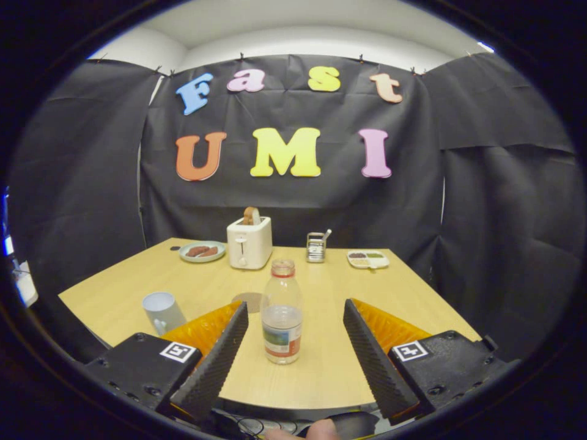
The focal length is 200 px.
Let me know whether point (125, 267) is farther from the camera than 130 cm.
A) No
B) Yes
A)

